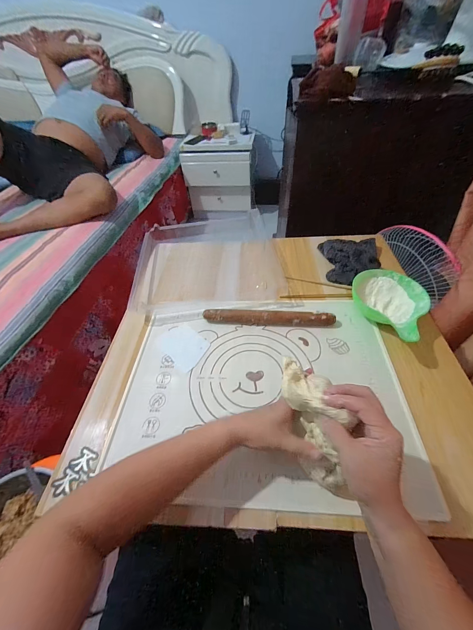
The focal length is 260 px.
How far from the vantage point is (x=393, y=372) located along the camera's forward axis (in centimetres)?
47.5

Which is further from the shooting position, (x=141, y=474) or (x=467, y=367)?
(x=467, y=367)

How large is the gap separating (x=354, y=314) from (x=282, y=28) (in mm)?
1855

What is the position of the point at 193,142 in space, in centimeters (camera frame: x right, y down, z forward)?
(-27.8, -110.9, 165.6)

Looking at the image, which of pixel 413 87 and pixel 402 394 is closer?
pixel 402 394

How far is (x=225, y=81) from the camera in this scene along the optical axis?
1.67 meters

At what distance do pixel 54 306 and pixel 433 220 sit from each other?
1.24 m

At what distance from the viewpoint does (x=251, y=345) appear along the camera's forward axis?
0.54 metres

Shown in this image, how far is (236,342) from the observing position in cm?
54.9

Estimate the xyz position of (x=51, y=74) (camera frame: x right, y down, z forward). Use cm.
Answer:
(-108.3, -141.5, 151.5)

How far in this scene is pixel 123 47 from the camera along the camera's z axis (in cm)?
159.9

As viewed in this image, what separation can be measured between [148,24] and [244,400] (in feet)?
7.20

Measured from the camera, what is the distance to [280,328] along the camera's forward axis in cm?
56.5

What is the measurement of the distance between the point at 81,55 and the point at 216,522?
231.9 cm

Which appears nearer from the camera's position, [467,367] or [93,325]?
[467,367]

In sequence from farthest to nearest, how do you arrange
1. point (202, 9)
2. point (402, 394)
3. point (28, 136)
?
point (202, 9) → point (28, 136) → point (402, 394)

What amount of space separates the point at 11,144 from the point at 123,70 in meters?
1.03

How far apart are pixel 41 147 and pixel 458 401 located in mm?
1741

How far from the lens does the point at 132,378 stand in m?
0.51

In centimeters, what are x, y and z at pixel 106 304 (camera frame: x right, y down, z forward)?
(-51.3, -4.2, 101.6)

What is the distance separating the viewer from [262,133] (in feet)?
5.95

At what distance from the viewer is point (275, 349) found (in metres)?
0.53

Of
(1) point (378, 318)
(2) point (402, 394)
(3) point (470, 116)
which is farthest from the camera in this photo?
(3) point (470, 116)
